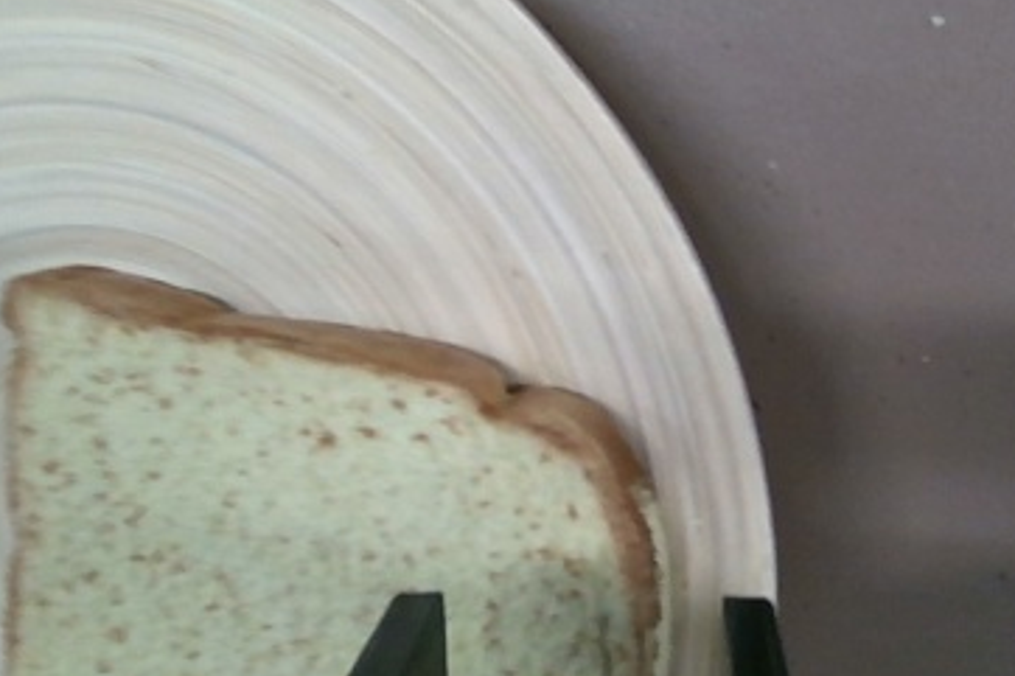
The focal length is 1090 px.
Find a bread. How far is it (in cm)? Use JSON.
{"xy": [287, 483], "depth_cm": 21.0}
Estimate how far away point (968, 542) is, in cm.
23.1
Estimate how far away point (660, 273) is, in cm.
20.8
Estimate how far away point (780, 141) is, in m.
0.228
